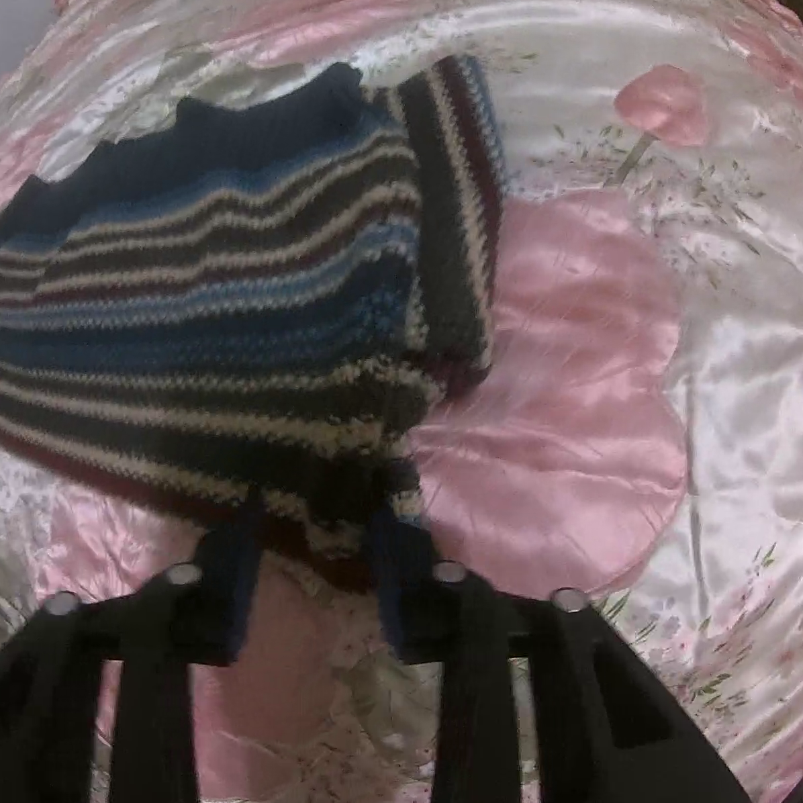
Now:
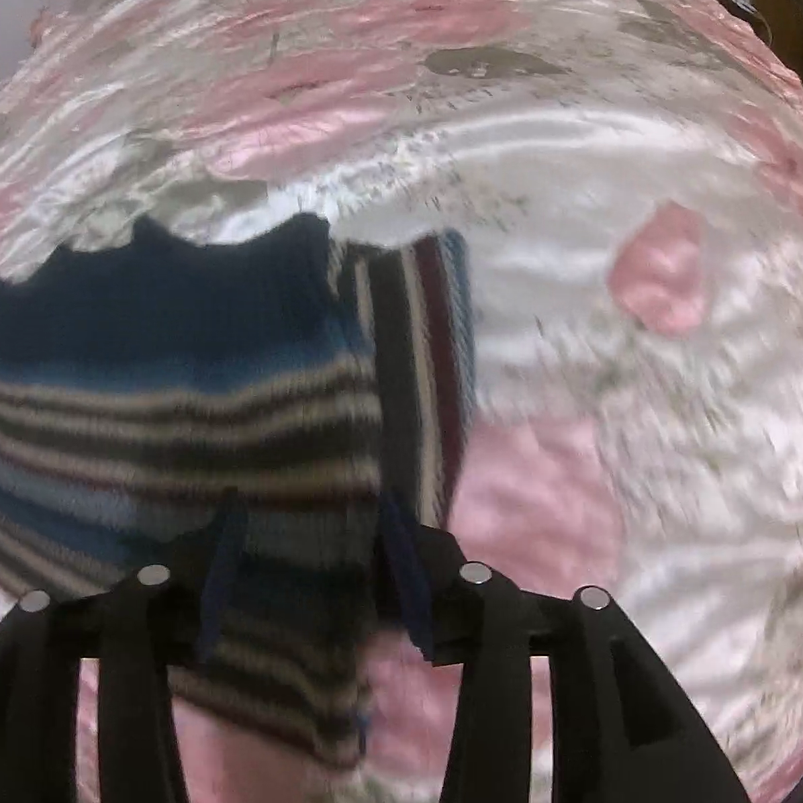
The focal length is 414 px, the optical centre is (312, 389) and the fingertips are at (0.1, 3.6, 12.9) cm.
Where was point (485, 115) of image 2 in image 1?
[494, 3]
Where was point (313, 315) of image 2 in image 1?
[349, 119]
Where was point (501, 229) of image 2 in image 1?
[515, 73]
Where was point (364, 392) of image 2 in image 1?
[400, 166]
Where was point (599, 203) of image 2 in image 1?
[602, 58]
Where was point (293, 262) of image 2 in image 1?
[330, 96]
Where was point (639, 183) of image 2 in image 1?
[637, 50]
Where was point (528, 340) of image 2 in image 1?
[550, 140]
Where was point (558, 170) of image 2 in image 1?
[562, 38]
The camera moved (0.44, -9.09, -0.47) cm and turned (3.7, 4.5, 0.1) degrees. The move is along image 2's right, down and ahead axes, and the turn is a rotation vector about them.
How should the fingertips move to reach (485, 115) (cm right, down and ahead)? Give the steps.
Same point in image 1: (494, 3)
Lens distortion: too large to triangulate
Depth by eye ≈ 21.7 cm
Right of the camera ≈ 11.8 cm
Down from the camera ≈ -18.7 cm
From the fingertips = (right, down, depth) − fingertips = (11.8, -18.7, 21.7) − (0.1, 3.6, 12.9) = (11.7, -22.3, 8.8) cm
Would the fingertips close on that exact spot? no
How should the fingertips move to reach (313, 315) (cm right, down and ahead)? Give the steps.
Same point in image 1: (349, 119)
Lens distortion: too large to triangulate
Depth by eye ≈ 19.8 cm
Right of the camera = (x − centre x) × depth / focal length = (313 − 312) × 19.8 / 414 = 0.0 cm
Down from the camera = (y − centre y) × depth / focal length = (315 − 389) × 19.8 / 414 = -3.5 cm
From the fingertips = (right, down, depth) − fingertips = (0.0, -3.5, 19.8) − (0.1, 3.6, 12.9) = (-0.1, -7.1, 6.9) cm
Would the fingertips close on that exact spot? no
